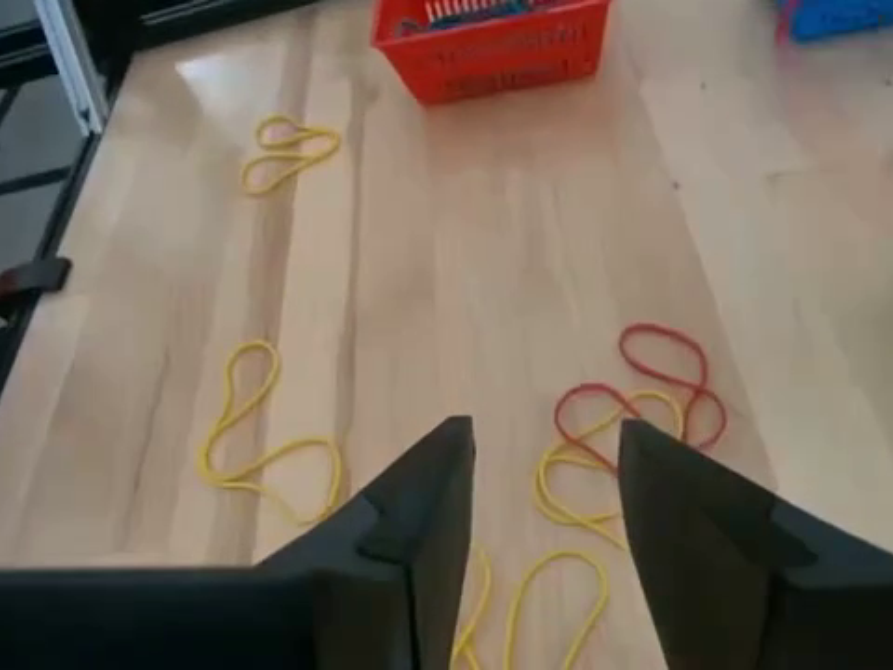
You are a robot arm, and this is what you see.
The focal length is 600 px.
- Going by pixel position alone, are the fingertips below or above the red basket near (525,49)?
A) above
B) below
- B) below
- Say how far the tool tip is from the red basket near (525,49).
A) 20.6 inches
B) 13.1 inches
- B) 13.1 inches
